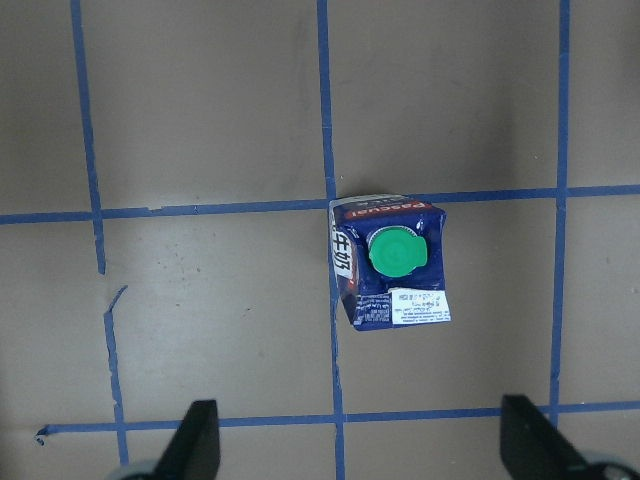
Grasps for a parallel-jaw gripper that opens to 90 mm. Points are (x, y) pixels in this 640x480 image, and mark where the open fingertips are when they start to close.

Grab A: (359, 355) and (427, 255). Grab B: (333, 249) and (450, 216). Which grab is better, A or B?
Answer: B

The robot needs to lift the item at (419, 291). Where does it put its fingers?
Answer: [[333, 269], [449, 254]]

